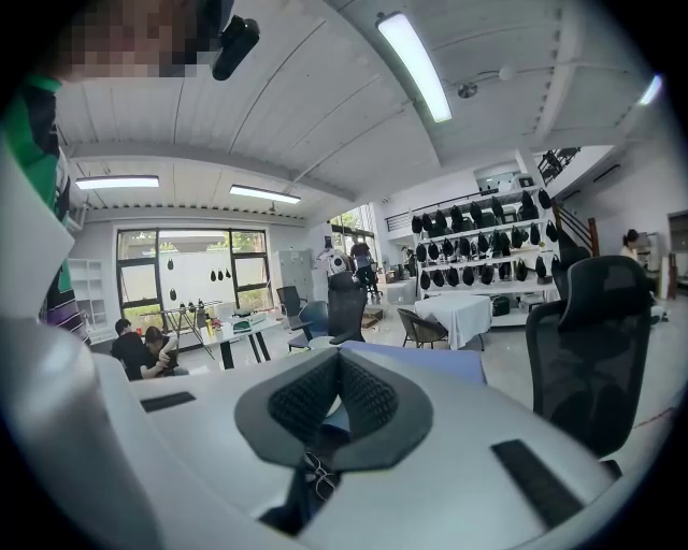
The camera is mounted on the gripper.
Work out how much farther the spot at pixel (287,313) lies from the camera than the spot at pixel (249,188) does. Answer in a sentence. The depth of the spot at pixel (287,313) exceeds that of the spot at pixel (249,188) by 4.5 feet.
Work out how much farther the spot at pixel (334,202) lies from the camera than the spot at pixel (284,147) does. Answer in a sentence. The depth of the spot at pixel (334,202) exceeds that of the spot at pixel (284,147) by 6.6 feet.
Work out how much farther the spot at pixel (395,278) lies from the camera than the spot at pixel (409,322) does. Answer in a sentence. The depth of the spot at pixel (395,278) exceeds that of the spot at pixel (409,322) by 16.2 feet.
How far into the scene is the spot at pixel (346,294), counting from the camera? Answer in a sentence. As far as I can tell, the spot at pixel (346,294) is 5.0 feet from the camera.
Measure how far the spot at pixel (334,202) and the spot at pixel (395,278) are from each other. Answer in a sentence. A string stretched from the spot at pixel (334,202) to the spot at pixel (395,278) would measure 13.2 feet.
